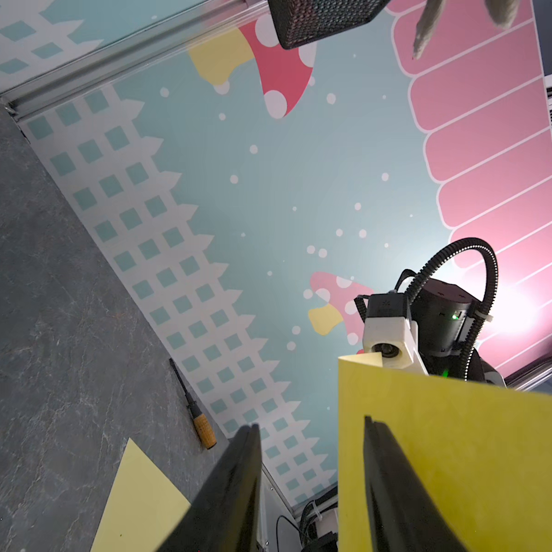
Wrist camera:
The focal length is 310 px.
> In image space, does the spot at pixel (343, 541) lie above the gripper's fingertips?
No.
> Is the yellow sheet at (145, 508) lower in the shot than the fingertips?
Yes.
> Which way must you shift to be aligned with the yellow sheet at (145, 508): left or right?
Left.
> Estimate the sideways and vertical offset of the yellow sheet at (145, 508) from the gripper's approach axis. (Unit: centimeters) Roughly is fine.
Left 18 centimeters, down 30 centimeters.
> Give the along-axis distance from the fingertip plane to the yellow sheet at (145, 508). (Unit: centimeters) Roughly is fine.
About 13 centimeters.
